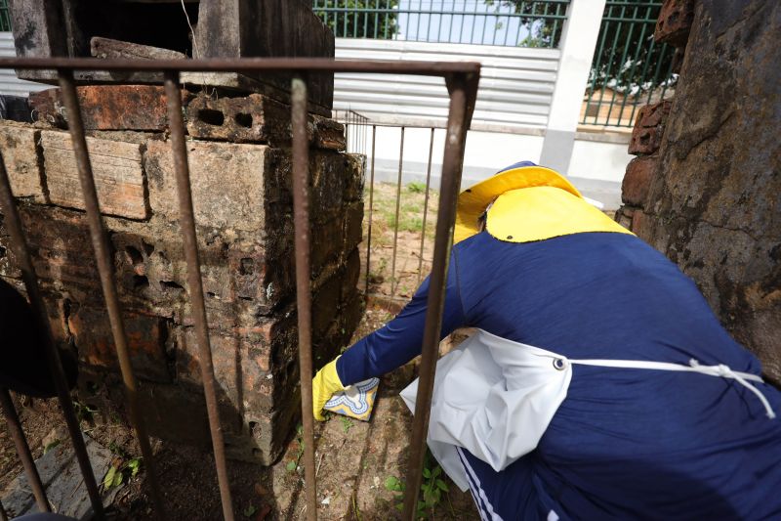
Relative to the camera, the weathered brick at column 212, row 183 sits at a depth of 74.9cm.
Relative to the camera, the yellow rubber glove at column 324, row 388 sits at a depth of 104.7cm.
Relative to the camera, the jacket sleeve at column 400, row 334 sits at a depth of 88.1cm.
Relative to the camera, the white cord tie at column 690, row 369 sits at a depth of 62.6cm.
